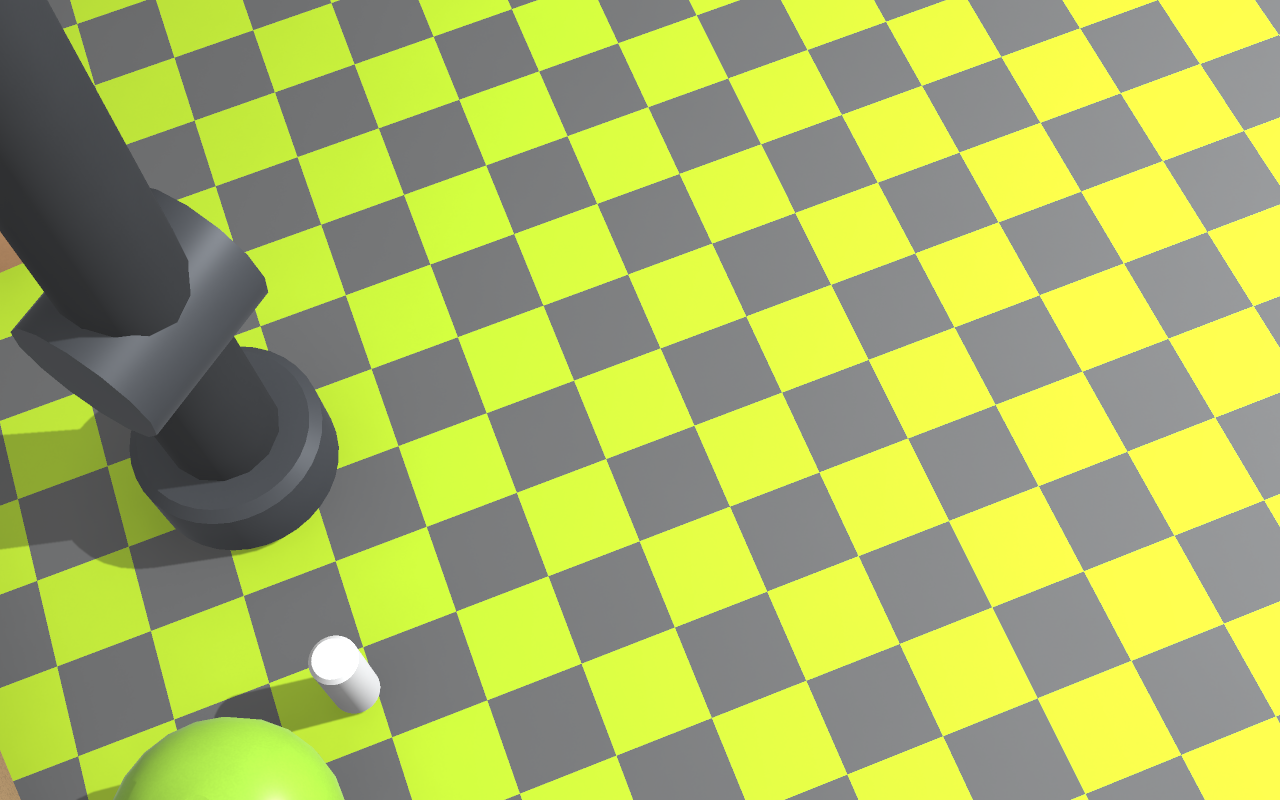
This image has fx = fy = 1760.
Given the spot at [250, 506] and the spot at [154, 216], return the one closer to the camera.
The spot at [154, 216].
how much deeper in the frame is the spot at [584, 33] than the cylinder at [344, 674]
16.0 centimeters.
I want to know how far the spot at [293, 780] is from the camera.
57.1 centimeters.
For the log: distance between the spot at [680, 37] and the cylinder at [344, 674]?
32.0 centimeters.
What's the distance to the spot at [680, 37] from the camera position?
76.5 centimeters.
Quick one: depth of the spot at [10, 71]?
42.8 centimeters.
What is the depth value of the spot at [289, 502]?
65.5 centimeters.
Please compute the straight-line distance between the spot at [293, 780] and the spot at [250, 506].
11.7 centimeters.
